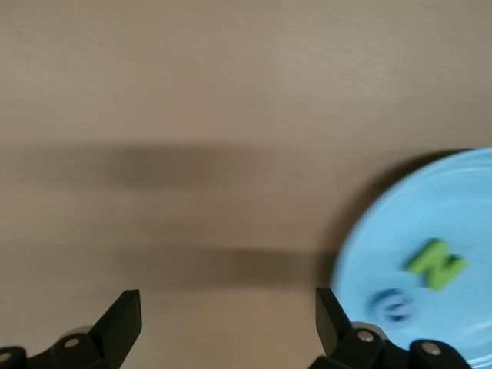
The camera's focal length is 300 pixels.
Operator: Where's the blue plate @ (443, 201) relative to the claw, left or right?
Robot: right
Operator: Is the blue plate still farther away than 0.03 meters along the line the tool tip is pointing? Reply YES or NO.
Robot: YES
